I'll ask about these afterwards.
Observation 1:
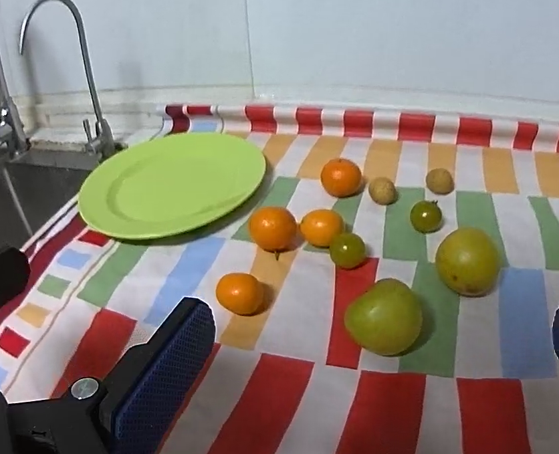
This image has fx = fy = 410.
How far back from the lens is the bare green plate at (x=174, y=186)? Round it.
Around 0.46 meters.
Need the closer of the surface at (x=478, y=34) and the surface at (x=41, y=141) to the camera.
The surface at (x=478, y=34).
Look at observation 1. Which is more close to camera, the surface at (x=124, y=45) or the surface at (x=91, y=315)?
The surface at (x=91, y=315).
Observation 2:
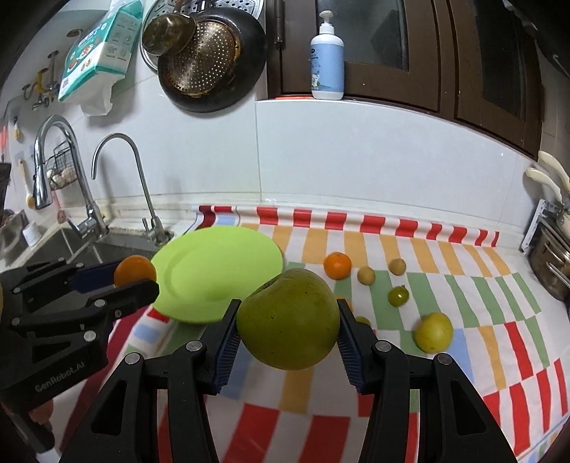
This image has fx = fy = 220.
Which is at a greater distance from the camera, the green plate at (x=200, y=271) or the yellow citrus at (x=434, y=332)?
The green plate.
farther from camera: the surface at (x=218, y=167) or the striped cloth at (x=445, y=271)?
The surface at (x=218, y=167).
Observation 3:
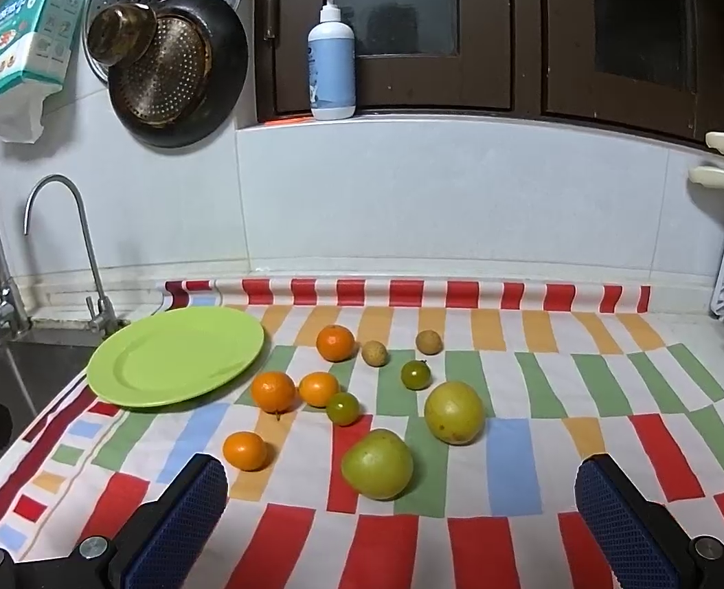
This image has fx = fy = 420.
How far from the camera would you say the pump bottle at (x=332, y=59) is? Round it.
Around 0.48 meters.
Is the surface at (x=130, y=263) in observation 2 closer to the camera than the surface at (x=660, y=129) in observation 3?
Yes.
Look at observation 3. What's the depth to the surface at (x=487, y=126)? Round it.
Around 0.48 meters.
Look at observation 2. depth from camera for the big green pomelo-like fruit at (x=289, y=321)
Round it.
Around 0.08 meters.
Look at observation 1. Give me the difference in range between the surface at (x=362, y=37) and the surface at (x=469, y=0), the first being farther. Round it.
Around 0.07 meters.
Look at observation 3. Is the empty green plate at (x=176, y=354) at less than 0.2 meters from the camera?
No.
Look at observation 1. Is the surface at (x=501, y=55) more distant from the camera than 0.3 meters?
Yes.
